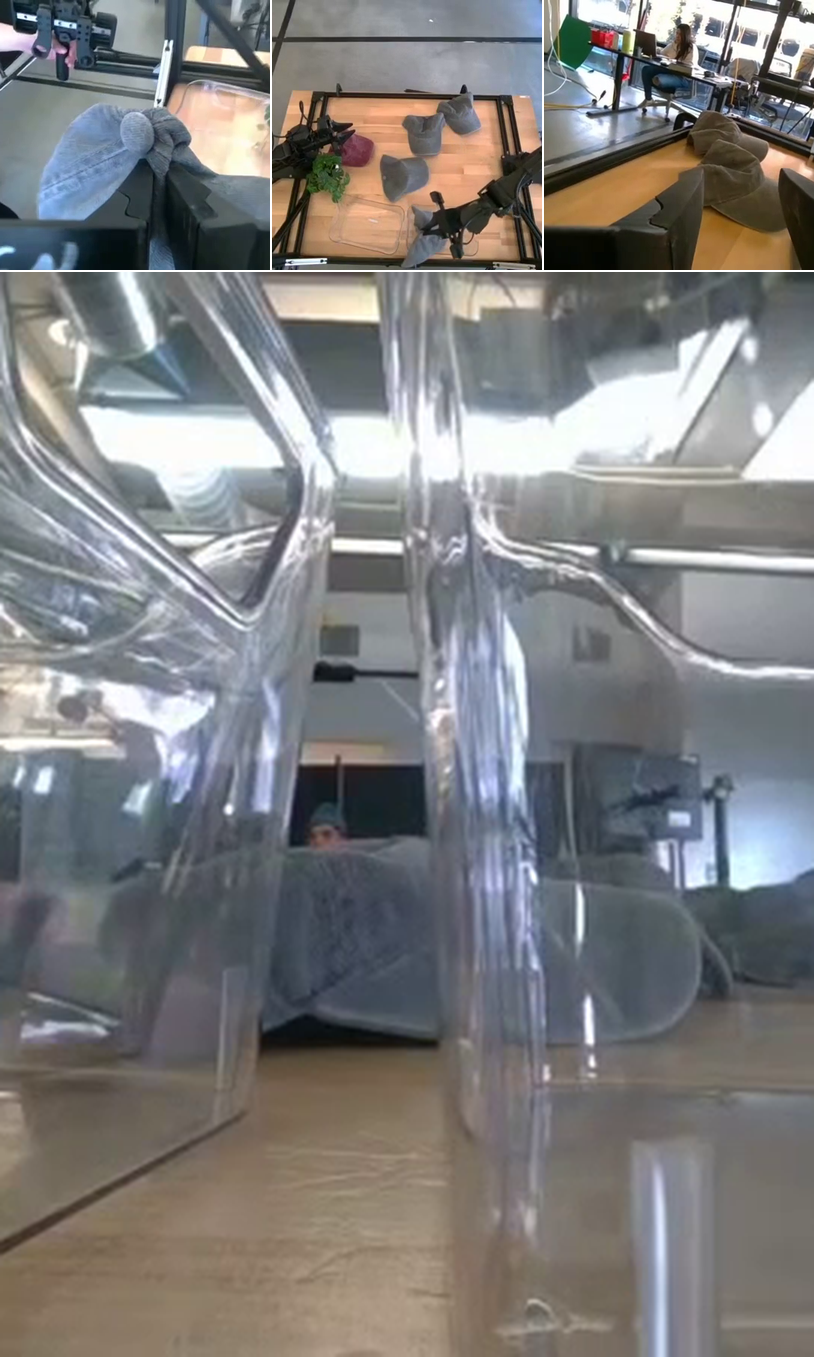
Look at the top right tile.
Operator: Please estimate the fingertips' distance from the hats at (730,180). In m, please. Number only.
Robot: 0.288
